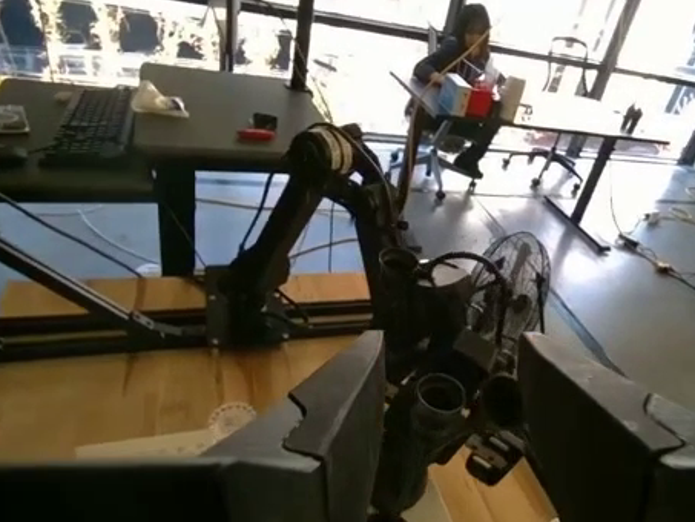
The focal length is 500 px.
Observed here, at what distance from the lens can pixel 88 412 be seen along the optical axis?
69.4 cm

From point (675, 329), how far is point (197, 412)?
275.2 centimetres

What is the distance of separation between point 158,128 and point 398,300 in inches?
32.40

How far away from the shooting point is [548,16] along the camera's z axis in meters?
3.799

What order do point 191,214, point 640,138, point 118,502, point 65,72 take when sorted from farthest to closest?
point 65,72 > point 640,138 > point 191,214 > point 118,502

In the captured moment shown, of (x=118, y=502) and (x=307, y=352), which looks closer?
(x=118, y=502)

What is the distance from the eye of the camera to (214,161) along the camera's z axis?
110.8 cm

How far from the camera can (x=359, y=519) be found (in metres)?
0.079

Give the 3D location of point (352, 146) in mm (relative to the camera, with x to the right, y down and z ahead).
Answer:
(7, -134, 587)

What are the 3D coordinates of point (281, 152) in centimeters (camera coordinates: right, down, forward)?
(-14.4, -24.3, 114.7)

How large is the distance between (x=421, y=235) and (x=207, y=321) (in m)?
2.343

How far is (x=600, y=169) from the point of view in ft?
10.869

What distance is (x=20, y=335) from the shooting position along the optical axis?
78.0 centimetres

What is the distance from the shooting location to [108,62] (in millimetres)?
3470

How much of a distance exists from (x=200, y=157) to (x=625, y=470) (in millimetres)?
1120

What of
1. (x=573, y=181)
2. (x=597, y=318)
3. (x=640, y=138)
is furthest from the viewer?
(x=573, y=181)

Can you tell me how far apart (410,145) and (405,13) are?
129.7 centimetres

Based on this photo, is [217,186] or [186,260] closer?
[186,260]

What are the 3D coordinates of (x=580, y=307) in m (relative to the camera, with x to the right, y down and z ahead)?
(1.297, 0.260, 2.618)

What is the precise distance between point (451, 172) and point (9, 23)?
303.5cm

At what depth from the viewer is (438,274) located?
20.96 inches

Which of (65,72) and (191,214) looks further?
(65,72)

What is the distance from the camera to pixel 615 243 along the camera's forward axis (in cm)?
331.3
